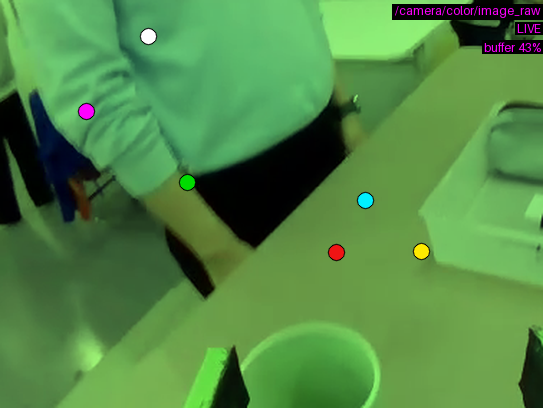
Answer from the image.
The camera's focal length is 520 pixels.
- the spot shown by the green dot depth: 67.4 cm
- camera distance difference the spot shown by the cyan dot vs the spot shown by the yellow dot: 11.3 cm
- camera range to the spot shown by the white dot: 62.5 cm
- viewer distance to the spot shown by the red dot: 63.0 cm
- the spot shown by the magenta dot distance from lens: 58.4 cm
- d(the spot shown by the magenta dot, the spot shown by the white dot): 12.5 cm
